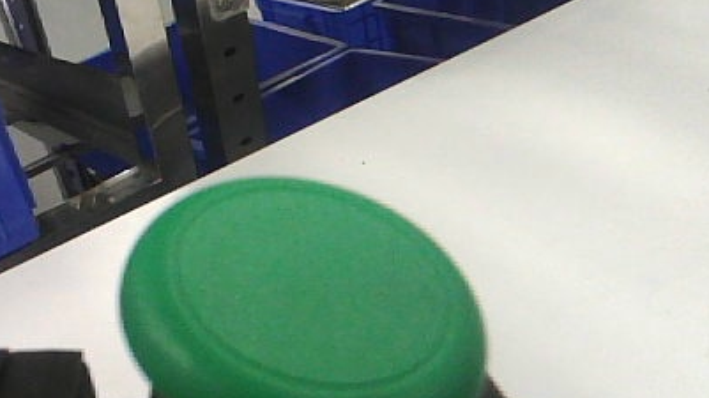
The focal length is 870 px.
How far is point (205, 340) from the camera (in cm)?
8.3
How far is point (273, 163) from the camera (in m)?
0.635
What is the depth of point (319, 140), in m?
0.655
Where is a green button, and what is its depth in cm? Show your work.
Pixel: (303, 317)
Edges: (128, 260), (481, 389)
Apparent size = √((481 - 128)² + (389 - 260)²) = 376 px
Real size ≈ 3.7 cm
Distance from the camera = focal length · real size / apparent size = 870 · 3.7 / 376 = 8.6 cm
